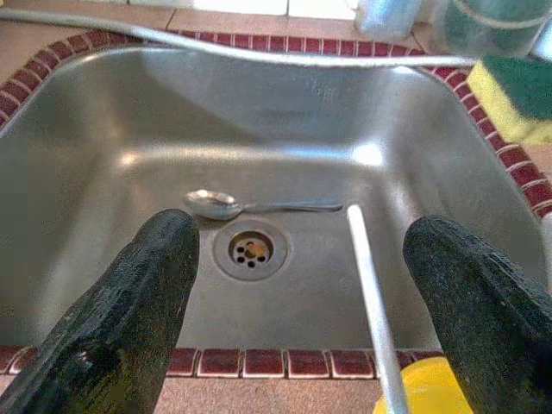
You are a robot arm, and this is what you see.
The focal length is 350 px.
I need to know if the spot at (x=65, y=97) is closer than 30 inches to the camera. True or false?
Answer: true
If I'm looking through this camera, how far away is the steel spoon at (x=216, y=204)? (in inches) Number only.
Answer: 15.9
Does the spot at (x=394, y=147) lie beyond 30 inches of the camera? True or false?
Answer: false
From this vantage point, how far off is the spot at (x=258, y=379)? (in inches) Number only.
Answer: 5.9
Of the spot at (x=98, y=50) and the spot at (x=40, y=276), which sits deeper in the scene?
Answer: spot at (x=98, y=50)
